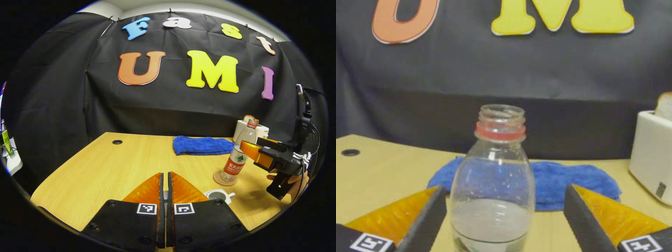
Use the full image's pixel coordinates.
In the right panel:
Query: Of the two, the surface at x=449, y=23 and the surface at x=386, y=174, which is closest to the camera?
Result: the surface at x=386, y=174
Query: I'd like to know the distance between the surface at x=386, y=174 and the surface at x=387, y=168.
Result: approx. 1.4 inches
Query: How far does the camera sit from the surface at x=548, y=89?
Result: approx. 21.9 inches
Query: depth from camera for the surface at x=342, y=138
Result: approx. 27.0 inches
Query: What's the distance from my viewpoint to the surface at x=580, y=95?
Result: approx. 20.9 inches
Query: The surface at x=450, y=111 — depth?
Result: approx. 26.6 inches
